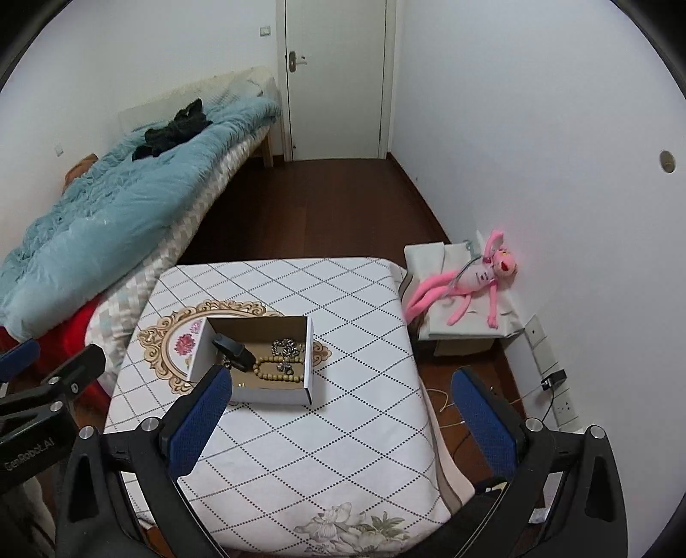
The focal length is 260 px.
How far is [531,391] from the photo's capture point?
637mm

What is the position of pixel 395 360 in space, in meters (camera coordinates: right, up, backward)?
(0.090, -0.114, -0.422)

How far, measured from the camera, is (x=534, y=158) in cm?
54.6

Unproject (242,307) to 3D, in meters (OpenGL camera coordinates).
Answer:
(-0.196, -0.032, -0.497)

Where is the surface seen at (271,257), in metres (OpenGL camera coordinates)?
(-0.347, 0.170, -1.281)

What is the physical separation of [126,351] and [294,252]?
977 millimetres

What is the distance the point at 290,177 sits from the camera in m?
1.916

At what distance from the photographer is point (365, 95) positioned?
1.730m

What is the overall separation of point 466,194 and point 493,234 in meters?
0.304

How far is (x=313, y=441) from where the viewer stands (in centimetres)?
33.3

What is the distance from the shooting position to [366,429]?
0.346 metres

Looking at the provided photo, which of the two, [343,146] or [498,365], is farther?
[343,146]

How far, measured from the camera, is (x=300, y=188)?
1.772m

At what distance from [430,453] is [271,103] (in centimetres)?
203.3

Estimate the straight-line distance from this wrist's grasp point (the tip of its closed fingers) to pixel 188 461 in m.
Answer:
0.086

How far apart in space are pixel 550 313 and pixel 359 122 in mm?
2063

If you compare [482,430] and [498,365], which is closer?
[482,430]

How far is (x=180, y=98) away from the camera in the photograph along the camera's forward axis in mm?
1432

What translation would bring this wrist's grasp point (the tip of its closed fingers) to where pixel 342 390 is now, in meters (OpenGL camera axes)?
(0.001, -0.116, -0.259)

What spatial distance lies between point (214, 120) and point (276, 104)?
1.633 feet

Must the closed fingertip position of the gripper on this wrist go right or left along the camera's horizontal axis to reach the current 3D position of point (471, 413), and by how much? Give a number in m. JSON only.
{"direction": "right", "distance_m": 0.049}

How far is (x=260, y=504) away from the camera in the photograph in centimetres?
26.3

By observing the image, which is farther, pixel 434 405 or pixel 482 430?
pixel 434 405

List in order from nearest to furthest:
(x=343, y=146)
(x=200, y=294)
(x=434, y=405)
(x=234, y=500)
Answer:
(x=234, y=500), (x=200, y=294), (x=434, y=405), (x=343, y=146)

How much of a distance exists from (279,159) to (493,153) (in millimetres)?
1895

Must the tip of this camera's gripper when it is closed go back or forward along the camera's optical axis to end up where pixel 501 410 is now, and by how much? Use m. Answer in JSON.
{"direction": "back", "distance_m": 0.059}

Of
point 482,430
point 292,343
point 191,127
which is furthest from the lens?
point 191,127
